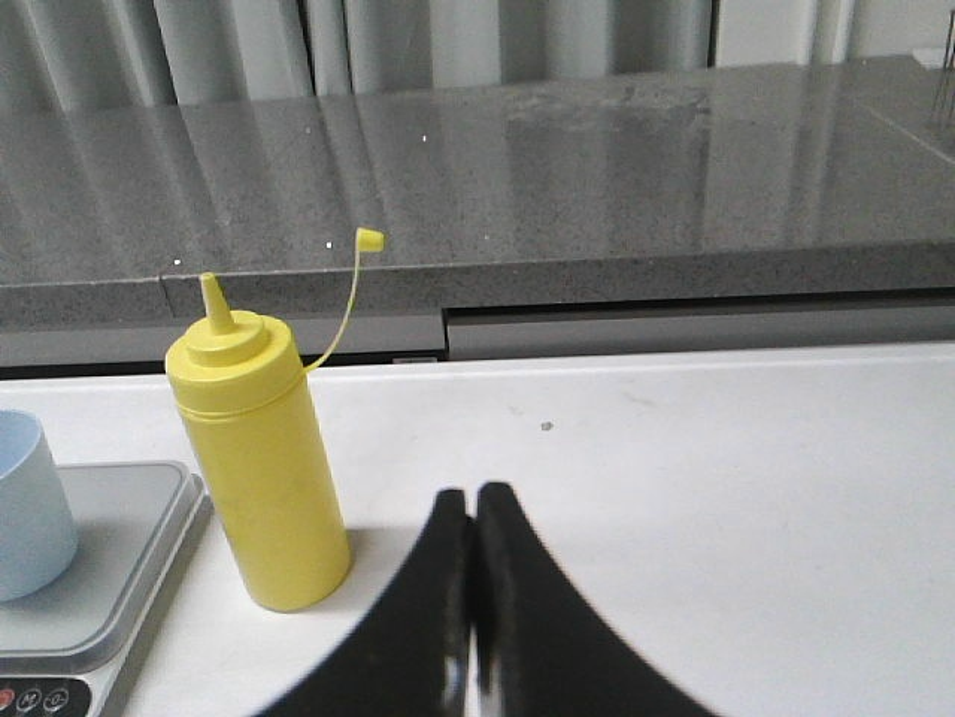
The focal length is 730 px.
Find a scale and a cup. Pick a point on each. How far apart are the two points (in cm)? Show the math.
Scale: pixel (75, 638), depth ≈ 37.4 cm
Cup: pixel (38, 529), depth ≈ 38.4 cm
Difference in the image plane ≈ 5.8 cm
Depth difference = 38.4 - 37.4 = 1.0 cm
Total distance = √(difference in the image plane² + depth difference²) = √(5.8² + 1.0²) = 5.9 cm
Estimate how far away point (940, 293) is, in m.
0.585
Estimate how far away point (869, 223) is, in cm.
56.6
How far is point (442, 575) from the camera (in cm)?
8.6
